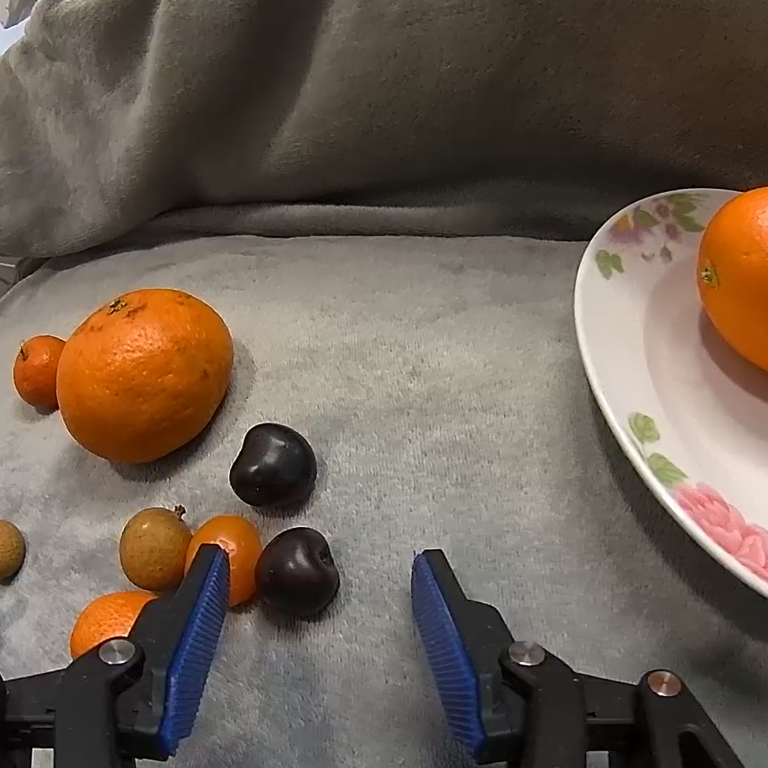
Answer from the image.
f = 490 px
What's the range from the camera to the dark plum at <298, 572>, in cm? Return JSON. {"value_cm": 12.7}
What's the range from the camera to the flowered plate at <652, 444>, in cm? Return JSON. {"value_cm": 10.2}
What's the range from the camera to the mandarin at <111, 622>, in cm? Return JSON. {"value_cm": 12.0}
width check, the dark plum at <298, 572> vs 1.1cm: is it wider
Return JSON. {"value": true}
